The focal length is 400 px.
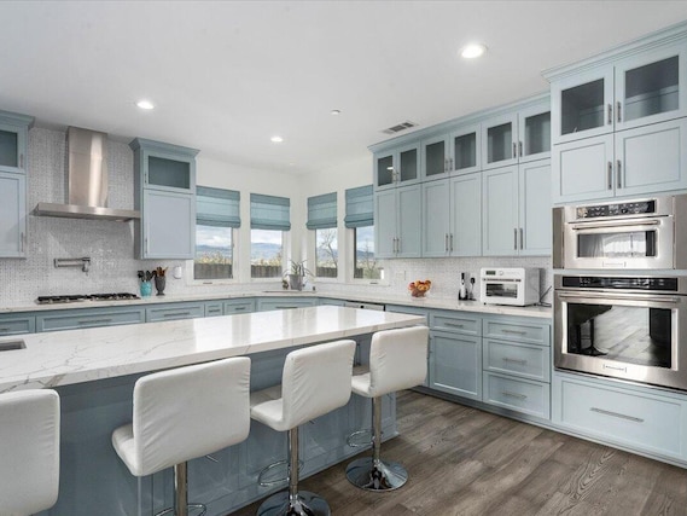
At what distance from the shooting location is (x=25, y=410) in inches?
43.9

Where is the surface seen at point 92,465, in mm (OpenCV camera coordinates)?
(-1042, 861, 1626)

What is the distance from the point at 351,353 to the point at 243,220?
13.3 feet

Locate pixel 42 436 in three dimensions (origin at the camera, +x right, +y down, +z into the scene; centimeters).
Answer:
(-89, 53, 115)

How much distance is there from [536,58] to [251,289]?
4.34m

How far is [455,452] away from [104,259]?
4.03m

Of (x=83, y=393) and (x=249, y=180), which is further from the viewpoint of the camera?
(x=249, y=180)

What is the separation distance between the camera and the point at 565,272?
308cm

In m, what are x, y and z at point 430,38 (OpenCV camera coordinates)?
(0.54, -1.37, 2.52)

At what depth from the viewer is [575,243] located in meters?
3.03

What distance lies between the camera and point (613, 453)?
9.21ft

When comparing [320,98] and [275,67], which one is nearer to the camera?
[275,67]

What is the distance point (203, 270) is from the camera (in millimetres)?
5340

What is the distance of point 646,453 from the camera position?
2.74m

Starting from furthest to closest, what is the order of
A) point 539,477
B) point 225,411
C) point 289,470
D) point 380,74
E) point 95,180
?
1. point 95,180
2. point 380,74
3. point 539,477
4. point 289,470
5. point 225,411

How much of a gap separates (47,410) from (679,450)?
339 centimetres

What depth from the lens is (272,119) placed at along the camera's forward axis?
3.85 m

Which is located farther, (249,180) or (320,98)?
(249,180)

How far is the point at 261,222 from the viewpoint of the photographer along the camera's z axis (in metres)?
5.82

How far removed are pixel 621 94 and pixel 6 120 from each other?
5.01 m

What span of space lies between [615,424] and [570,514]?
1005 mm

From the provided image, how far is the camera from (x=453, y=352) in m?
3.77

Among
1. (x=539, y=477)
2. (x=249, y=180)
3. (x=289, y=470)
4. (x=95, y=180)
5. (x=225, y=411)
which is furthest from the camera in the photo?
(x=249, y=180)
